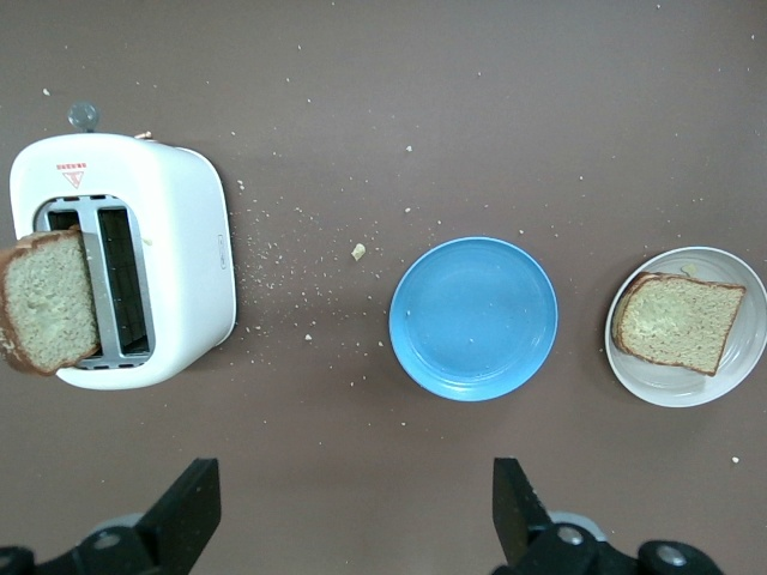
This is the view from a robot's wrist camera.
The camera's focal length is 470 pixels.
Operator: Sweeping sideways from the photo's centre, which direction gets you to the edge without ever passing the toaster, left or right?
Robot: right
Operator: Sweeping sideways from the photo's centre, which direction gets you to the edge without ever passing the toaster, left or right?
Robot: right
